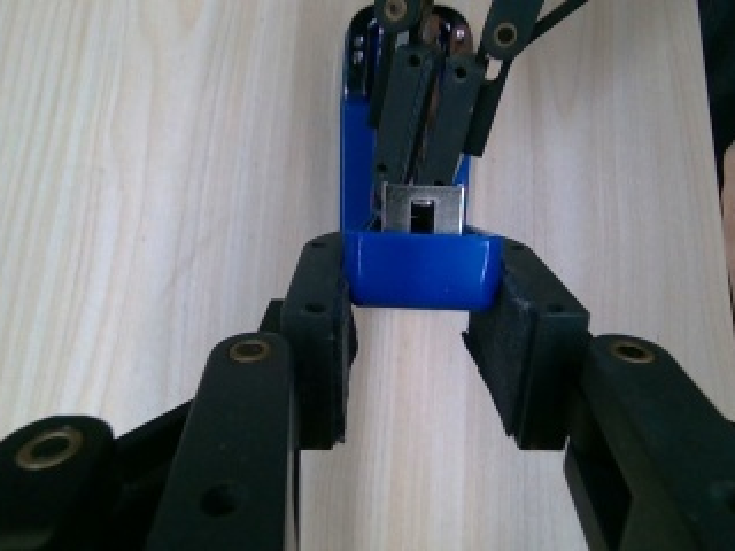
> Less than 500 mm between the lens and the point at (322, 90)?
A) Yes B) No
A
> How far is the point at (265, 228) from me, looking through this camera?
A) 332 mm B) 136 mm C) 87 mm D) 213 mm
D
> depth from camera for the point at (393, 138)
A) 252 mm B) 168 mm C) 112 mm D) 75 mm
C
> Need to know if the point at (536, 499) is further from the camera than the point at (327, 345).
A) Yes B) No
A
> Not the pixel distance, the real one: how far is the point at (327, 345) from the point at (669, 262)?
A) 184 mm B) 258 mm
A
